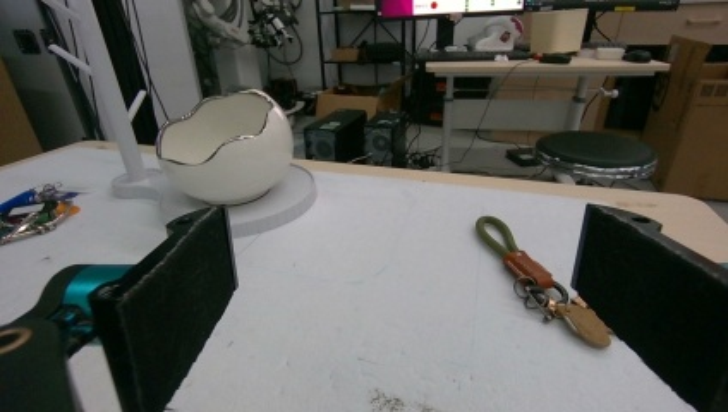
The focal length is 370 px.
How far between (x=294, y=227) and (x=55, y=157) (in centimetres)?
47.7

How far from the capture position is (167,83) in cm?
171.5

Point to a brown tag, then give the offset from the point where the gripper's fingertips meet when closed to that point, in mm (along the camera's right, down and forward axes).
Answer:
(538, 278), offset (117, 46, 155)

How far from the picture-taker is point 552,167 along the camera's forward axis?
1037mm

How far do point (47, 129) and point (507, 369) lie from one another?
2102mm

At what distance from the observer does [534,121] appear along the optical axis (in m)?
1.859

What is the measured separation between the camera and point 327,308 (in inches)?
10.46

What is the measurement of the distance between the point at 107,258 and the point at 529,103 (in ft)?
6.258

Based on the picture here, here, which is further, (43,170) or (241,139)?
(43,170)

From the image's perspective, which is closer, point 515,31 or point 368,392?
point 368,392

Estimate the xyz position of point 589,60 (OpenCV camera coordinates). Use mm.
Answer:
(897, -574, 1470)

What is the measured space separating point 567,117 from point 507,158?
52.2cm

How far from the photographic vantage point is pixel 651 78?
6.684 ft

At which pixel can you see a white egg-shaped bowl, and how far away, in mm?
(224, 146), 327 mm

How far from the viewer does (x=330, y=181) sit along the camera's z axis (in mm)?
458

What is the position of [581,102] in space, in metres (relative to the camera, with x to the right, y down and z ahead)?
(0.971, -0.462, 1.657)

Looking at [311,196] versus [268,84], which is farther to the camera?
[268,84]

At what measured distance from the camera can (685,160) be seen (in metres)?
1.736

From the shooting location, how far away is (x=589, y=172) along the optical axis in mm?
972
